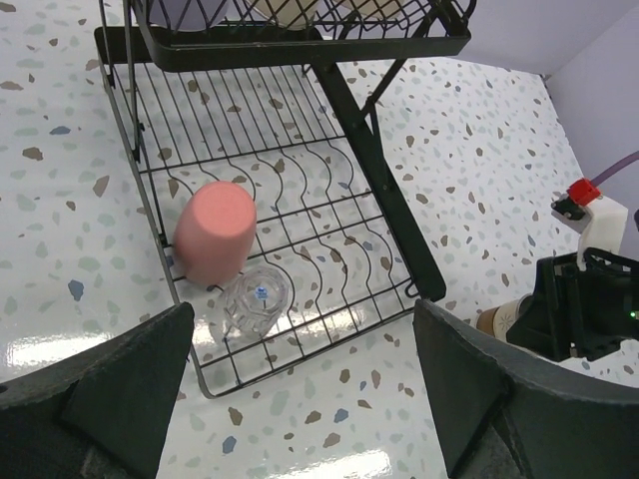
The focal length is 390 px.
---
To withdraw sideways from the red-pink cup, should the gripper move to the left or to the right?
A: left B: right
B: right

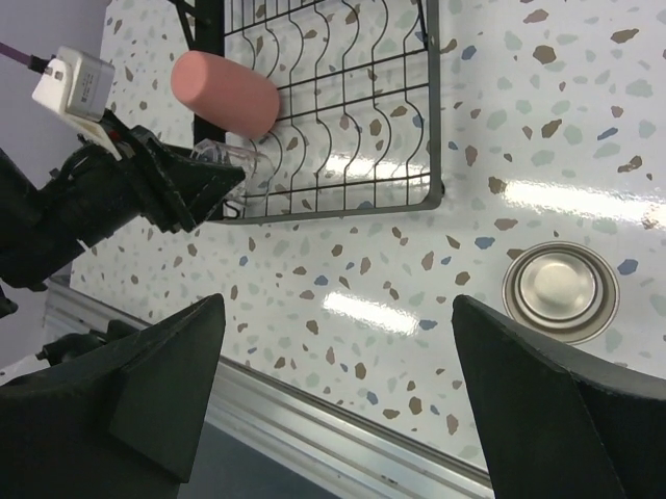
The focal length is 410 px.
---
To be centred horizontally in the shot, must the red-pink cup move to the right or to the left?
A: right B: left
A: right

